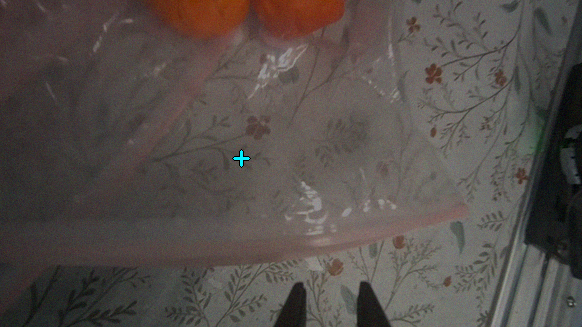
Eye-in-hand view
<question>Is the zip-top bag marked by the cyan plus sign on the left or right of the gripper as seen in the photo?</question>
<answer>Left</answer>
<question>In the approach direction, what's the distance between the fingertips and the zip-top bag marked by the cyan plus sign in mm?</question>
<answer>Roughly 102mm</answer>
